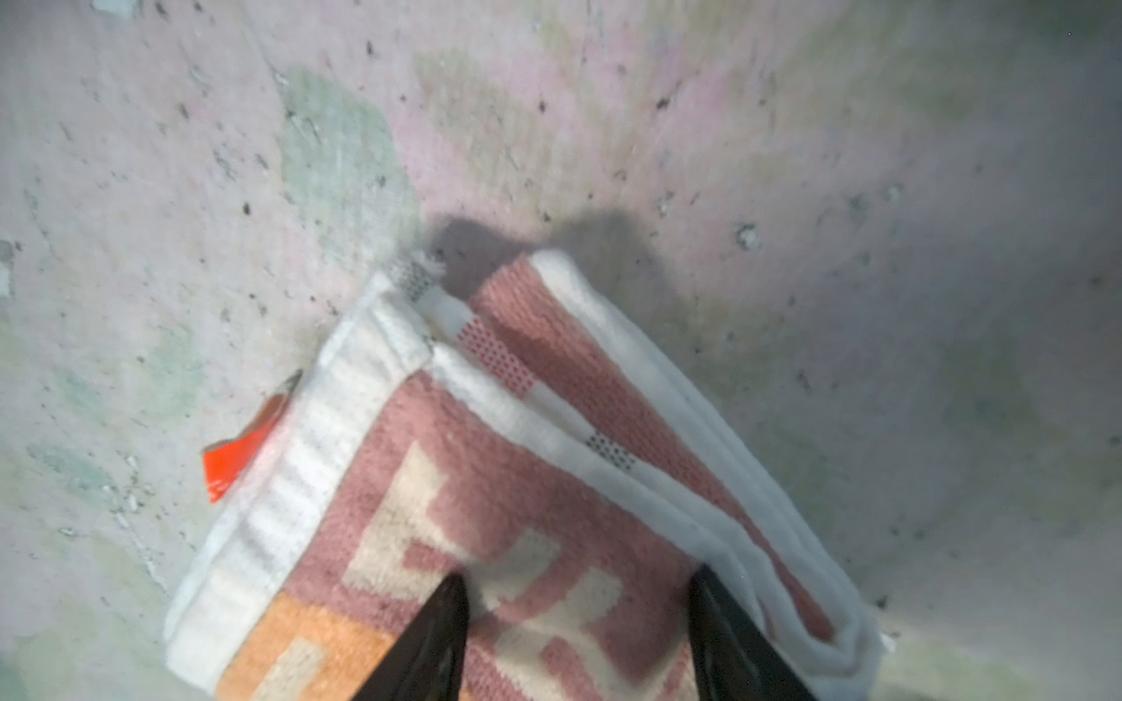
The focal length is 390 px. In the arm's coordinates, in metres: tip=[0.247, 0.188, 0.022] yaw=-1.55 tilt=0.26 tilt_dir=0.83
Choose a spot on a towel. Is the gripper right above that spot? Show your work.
Towel: pixel (492, 439)
Spot straight below the gripper: (568, 588)
Error right in the picture ≈ -0.014 m
Error up in the picture ≈ 0.039 m
Picture right, in the arm's axes = (cos(yaw), sin(yaw)) = (cos(-1.55), sin(-1.55)) = (0.021, -1.000)
Picture up, in the arm's axes = (-sin(yaw), cos(yaw)) = (1.000, 0.021)
Move = error right × picture right + error up × picture up = -0.014 × (0.021, -1.000) + 0.039 × (1.000, 0.021) = (0.039, 0.015) m
Goal = tip + move = (0.247, 0.188) + (0.039, 0.015) = (0.286, 0.203) m
Length of the move = √(0.039² + 0.015²) = 0.042 m
Lined up (within 0.02 m)? 0.042 ≥ 0.02, so no
